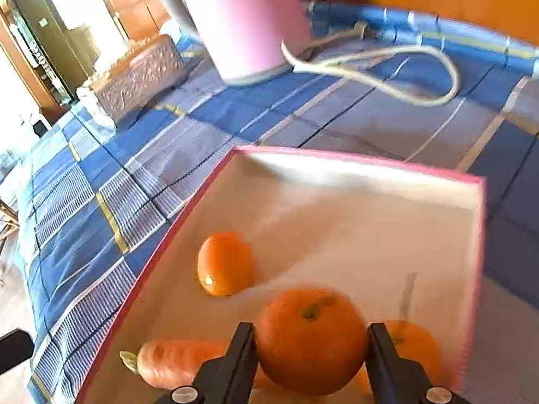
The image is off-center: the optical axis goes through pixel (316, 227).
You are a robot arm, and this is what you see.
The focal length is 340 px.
(1) how far is the tangerine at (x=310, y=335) from the camera along each axis (x right, y forward, z up)? give three numbers in inches.
Solution: 0.0, 3.9, -1.1
